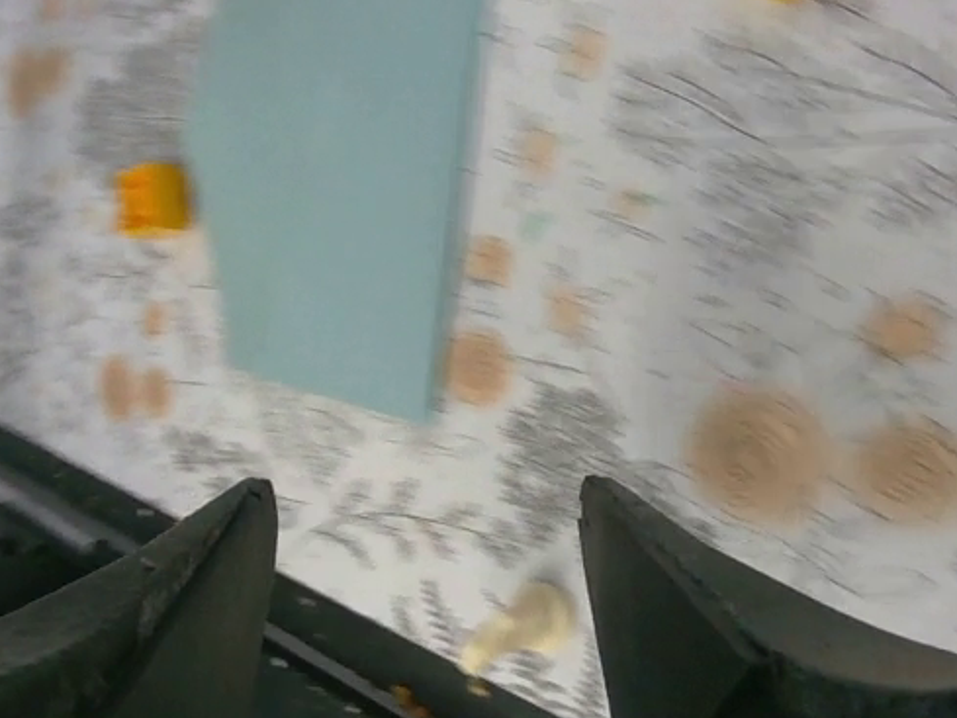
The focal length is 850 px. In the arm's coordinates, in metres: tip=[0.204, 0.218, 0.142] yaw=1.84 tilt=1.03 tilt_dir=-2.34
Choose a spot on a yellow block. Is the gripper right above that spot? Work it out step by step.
Yellow block: at (155, 216)
Going straight down, the gripper lands at: (730, 435)
Gap right in the picture ≈ -0.272 m
Gap up in the picture ≈ 0.093 m
Picture right, in the arm's axes = (cos(yaw), sin(yaw)) = (cos(1.84), sin(1.84)) = (-0.266, 0.964)
Picture up, in the arm's axes = (-sin(yaw), cos(yaw)) = (-0.964, -0.266)
Move = gap right · picture right + gap up · picture up = -0.272 · (-0.266, 0.964) + 0.093 · (-0.964, -0.266) = (-0.017, -0.287) m
New position = tip + move = (0.204, 0.218) + (-0.017, -0.287) = (0.187, -0.069) m
Length of the move = √((-0.017)² + (-0.287)²) = 0.288 m
Lined up (within 0.02 m)? 0.288 ≥ 0.02, so no
